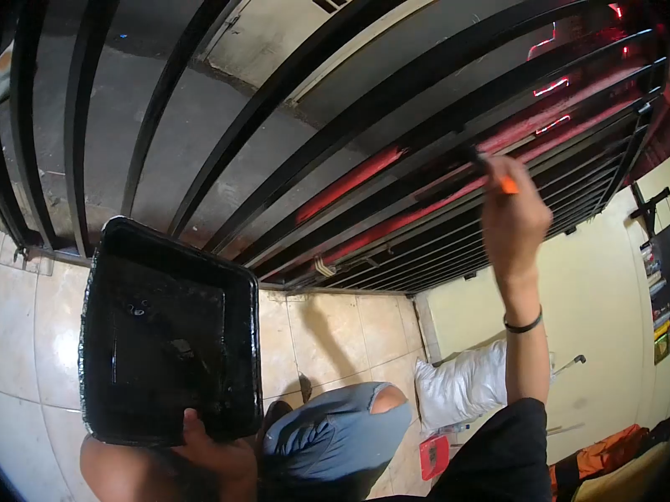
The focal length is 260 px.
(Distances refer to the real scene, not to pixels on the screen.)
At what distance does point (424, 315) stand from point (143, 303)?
1550mm

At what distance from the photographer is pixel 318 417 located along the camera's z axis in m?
0.390

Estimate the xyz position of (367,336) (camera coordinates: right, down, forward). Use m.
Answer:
(0.149, 0.391, 1.121)

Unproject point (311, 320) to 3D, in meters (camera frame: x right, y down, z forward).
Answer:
(-0.087, 0.257, 0.920)

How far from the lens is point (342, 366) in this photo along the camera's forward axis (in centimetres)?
94.9

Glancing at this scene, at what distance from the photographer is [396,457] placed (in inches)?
37.87

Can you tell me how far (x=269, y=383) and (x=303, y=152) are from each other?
0.666 metres

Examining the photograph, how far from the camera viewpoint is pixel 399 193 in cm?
41.4

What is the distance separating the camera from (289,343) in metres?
0.804

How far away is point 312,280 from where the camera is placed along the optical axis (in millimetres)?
766

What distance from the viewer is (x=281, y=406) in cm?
64.8

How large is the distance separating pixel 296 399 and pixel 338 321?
1.254 feet

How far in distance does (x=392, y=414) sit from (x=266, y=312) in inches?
22.09

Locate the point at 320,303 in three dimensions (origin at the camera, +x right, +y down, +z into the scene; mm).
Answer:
(-55, 206, 997)

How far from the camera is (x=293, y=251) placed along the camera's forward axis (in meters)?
0.586

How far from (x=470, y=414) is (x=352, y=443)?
44.28 inches

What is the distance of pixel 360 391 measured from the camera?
38.6 centimetres
